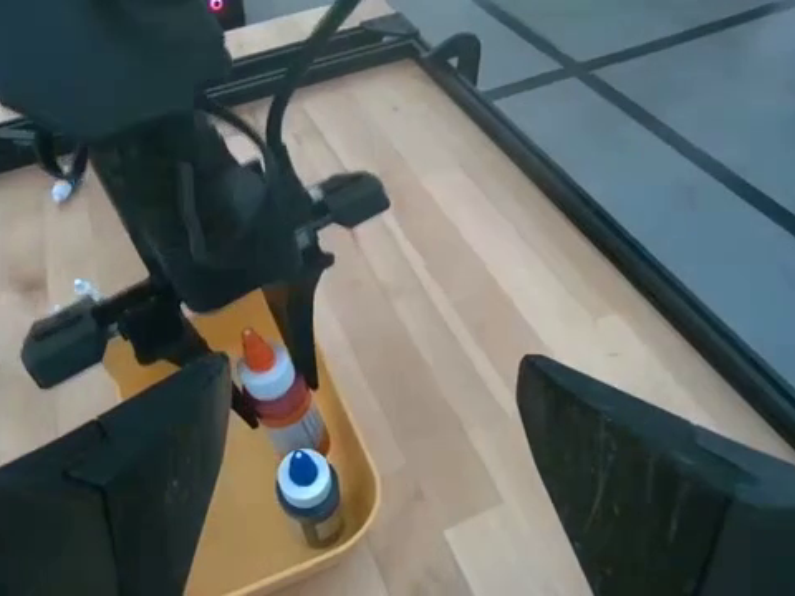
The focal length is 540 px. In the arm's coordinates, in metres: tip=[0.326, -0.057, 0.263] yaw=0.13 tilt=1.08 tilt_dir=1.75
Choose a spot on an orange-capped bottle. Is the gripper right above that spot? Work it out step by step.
Orange-capped bottle: at (272, 383)
Spot straight below the gripper: below the picture
Offset right in the picture ≈ -0.052 m
Offset up in the picture ≈ 0.088 m
Picture right, in the arm's axes = (cos(yaw), sin(yaw)) = (cos(0.13), sin(0.13)) = (0.992, 0.130)
Picture up, in the arm's axes = (-sin(yaw), cos(yaw)) = (-0.130, 0.992)
Move = offset right × picture right + offset up × picture up = -0.052 × (0.992, 0.130) + 0.088 × (-0.130, 0.992) = (-0.063, 0.081) m
Target = tip + move = (0.326, -0.057) + (-0.063, 0.081) = (0.263, 0.024) m
Distance to move = √((-0.063)² + 0.081²) = 0.103 m
Lined up (within 0.02 m)? 0.103 ≥ 0.02, so no
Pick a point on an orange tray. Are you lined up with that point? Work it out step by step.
Orange tray: at (254, 557)
Spot straight below the gripper: below the picture
Offset right in the picture ≈ -0.084 m
Offset up in the picture ≈ 0.044 m
Picture right, in the arm's axes = (cos(yaw), sin(yaw)) = (cos(0.13), sin(0.13)) = (0.992, 0.130)
Picture up, in the arm's axes = (-sin(yaw), cos(yaw)) = (-0.130, 0.992)
Move = offset right × picture right + offset up × picture up = -0.084 × (0.992, 0.130) + 0.044 × (-0.130, 0.992) = (-0.089, 0.033) m
Target = tip + move = (0.326, -0.057) + (-0.089, 0.033) = (0.237, -0.024) m
Distance to move = √((-0.089)² + 0.033²) = 0.095 m
Lined up (within 0.02 m)? 0.095 ≥ 0.02, so no
